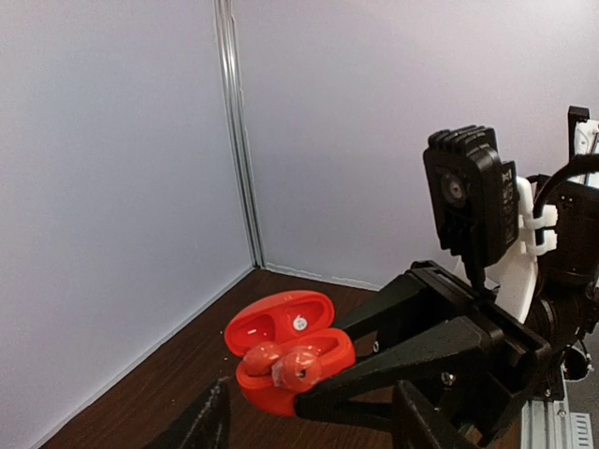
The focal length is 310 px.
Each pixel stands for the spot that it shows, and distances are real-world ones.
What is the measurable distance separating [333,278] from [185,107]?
0.568 metres

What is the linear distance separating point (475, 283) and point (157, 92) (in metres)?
0.692

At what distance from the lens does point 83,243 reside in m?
0.481

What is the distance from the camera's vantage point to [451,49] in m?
0.508

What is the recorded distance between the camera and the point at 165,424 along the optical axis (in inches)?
16.86

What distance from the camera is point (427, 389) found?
121 mm

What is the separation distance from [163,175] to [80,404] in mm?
516

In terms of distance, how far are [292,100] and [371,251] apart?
0.420 meters

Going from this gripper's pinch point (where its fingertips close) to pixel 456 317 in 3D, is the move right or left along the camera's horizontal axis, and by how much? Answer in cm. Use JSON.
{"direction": "right", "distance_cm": 6.3}

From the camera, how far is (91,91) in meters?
0.450

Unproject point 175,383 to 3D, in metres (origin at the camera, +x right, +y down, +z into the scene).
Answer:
(-0.250, 0.282, 0.517)

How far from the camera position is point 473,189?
0.341 feet

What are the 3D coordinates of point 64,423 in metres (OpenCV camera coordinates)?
(-0.460, 0.358, 0.397)

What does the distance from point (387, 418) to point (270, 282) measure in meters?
0.727

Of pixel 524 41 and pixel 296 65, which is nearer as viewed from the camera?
pixel 524 41

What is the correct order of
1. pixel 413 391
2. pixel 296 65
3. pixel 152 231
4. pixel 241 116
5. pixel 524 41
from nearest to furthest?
pixel 413 391 < pixel 524 41 < pixel 152 231 < pixel 296 65 < pixel 241 116

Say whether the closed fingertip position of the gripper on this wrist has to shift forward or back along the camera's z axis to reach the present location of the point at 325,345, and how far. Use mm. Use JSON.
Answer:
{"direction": "forward", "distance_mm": 33}

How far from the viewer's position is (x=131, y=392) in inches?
19.26

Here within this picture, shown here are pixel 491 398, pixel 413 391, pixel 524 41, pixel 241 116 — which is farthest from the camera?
pixel 241 116

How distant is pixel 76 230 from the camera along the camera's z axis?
465 mm

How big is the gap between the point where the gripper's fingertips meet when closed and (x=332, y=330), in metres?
0.039

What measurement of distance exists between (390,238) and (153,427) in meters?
0.641

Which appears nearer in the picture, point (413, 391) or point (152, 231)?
point (413, 391)

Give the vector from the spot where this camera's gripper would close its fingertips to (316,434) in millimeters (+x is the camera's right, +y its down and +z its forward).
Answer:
(13, 247, 314)

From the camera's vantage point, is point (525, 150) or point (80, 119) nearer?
point (80, 119)

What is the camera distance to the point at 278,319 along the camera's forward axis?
0.415 feet

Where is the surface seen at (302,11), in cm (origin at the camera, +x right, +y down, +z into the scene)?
(-1.1, -51.9, 61.2)
